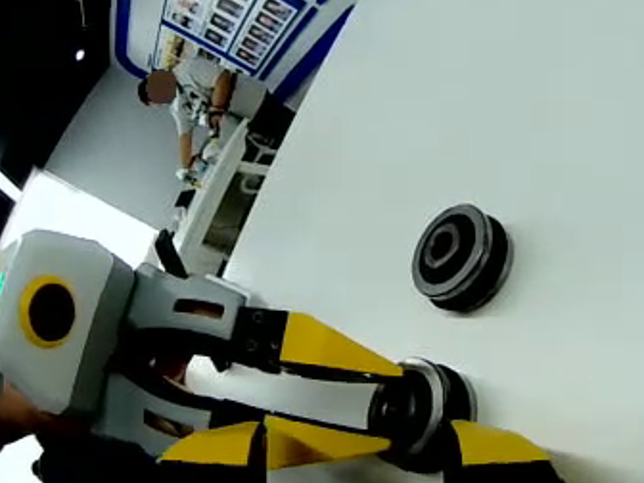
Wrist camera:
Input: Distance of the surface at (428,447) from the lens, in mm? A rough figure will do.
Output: I'd say 121 millimeters.
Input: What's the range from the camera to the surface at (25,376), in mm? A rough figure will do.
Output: 118 millimeters, roughly.
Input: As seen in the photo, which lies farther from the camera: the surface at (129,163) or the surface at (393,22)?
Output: The more distant is the surface at (129,163).
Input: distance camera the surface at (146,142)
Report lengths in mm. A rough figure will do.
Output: It's 4018 millimeters away.
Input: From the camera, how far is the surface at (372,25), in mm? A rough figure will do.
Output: 563 millimeters or so.
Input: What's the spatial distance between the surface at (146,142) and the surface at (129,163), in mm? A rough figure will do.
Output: Around 293 millimeters, point to point.
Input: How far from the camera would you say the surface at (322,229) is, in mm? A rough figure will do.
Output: Depth: 342 millimeters.
